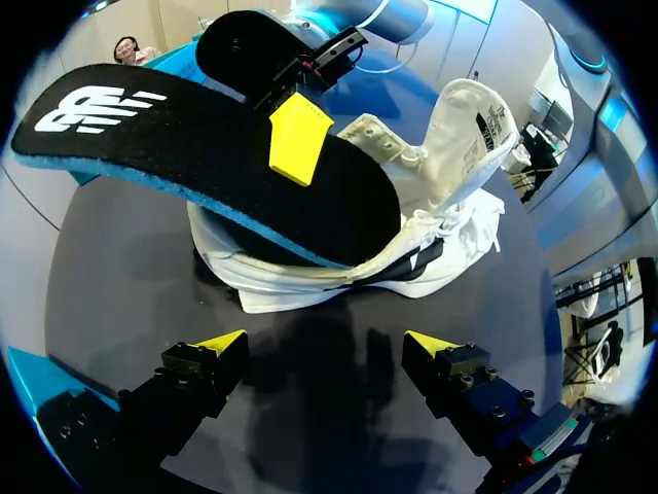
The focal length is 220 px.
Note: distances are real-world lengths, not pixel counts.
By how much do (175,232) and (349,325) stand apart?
216mm

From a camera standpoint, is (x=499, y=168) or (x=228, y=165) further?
(x=499, y=168)

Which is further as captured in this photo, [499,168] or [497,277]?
[499,168]

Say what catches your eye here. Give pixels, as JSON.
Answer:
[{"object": "shoe", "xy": [432, 226]}]

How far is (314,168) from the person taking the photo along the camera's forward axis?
0.299 ft

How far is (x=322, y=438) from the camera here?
0.453 ft

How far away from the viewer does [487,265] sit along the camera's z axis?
0.216 m

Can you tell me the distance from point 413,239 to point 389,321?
4.04 inches

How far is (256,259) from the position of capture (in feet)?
0.389

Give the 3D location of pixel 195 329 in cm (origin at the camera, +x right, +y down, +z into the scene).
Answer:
(-12.4, 7.3, 16.9)

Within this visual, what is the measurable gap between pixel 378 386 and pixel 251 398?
112 mm

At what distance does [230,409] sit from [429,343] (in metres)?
0.174

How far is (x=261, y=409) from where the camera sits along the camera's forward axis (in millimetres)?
147

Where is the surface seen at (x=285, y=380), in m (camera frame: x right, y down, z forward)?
(-0.036, 0.109, 0.160)

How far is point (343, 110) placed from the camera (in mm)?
318

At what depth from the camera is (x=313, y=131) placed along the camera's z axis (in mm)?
84

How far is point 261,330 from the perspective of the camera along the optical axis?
0.176 metres

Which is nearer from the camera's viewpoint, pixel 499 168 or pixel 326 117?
pixel 326 117
